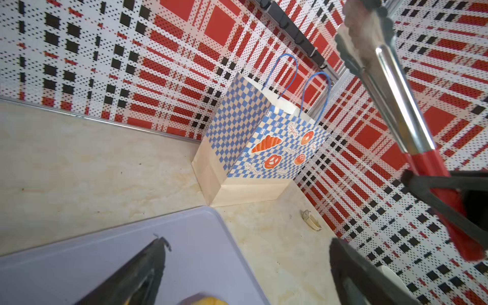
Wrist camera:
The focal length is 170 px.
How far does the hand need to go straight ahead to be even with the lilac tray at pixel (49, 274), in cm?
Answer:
Around 6.4 cm forward.
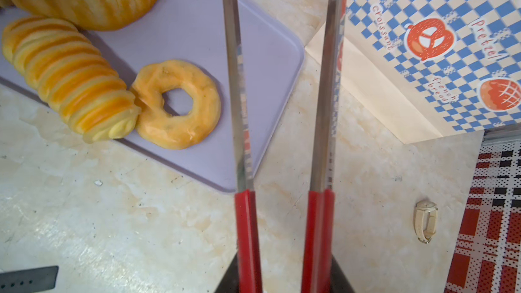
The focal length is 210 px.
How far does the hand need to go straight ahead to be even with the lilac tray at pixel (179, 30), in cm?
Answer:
Around 27.1 cm forward.
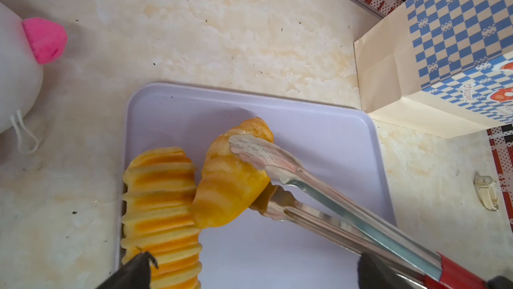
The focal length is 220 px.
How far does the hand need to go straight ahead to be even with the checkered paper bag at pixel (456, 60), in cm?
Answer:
Around 22.6 cm forward.
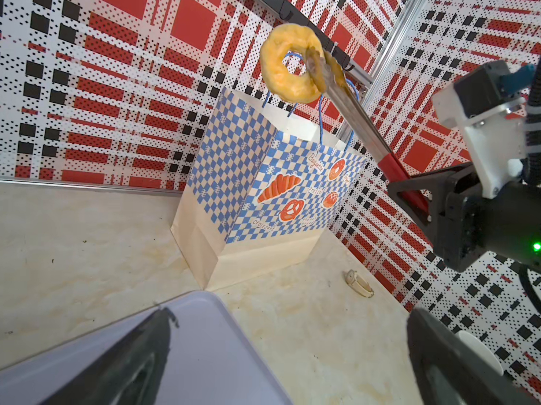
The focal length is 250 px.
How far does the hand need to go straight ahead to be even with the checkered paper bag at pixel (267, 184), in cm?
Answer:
Around 24.9 cm forward.
